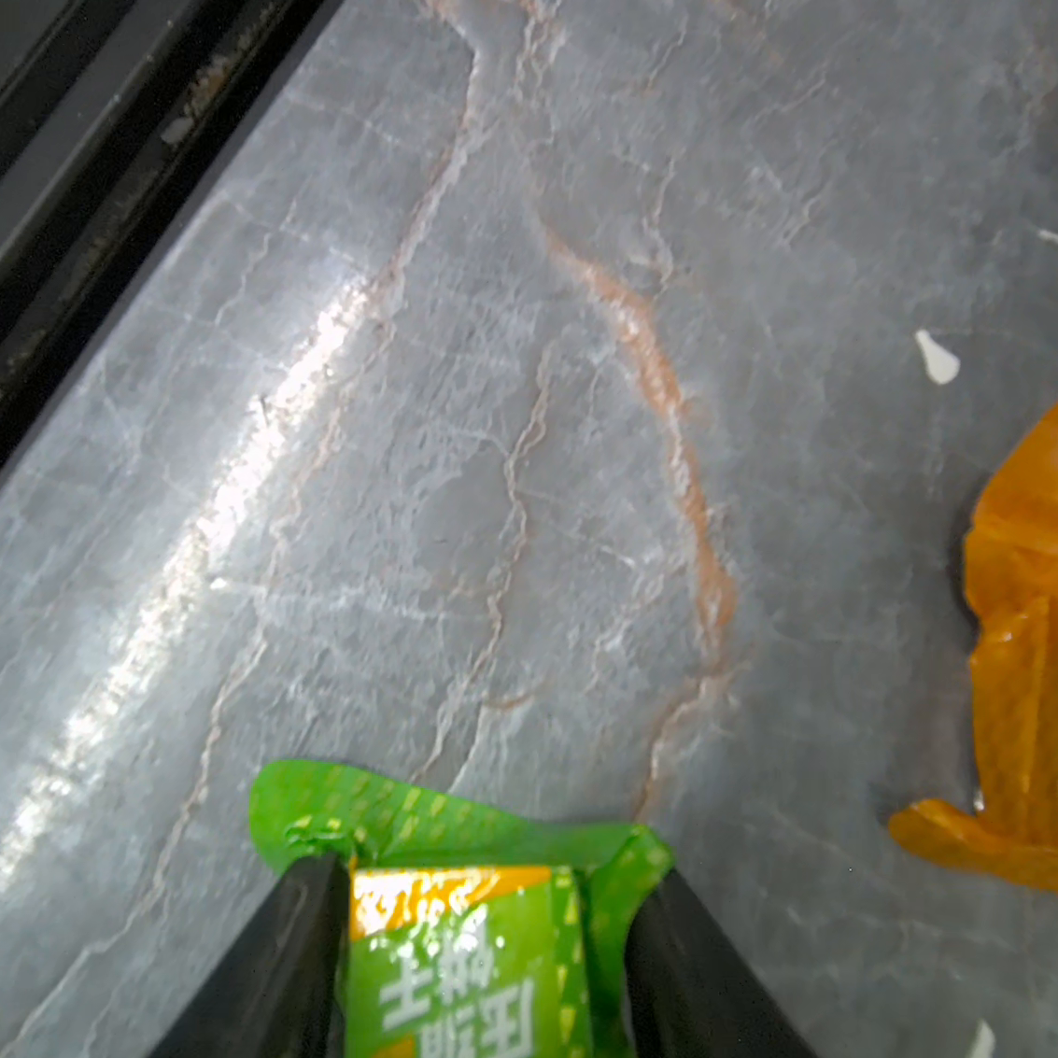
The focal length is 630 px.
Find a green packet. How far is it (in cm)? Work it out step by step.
Pixel: (463, 985)
Opposite edges: (343, 982), (585, 979)
Size in the image = √((585 − 343)² + (982 − 979)²) = 242 px
Actual size ≈ 3.0 cm
Depth = focal length × actual size / size in the image = 630 × 3.0 / 242 = 7.8 cm
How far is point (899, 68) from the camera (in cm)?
13.4
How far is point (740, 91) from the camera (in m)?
0.130
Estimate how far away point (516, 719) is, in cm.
10.7
